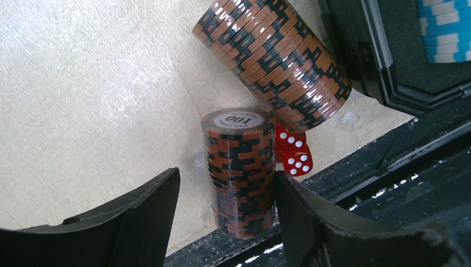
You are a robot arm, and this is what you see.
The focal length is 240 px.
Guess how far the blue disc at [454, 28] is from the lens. Around 75 mm.
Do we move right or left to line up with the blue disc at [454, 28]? Right.
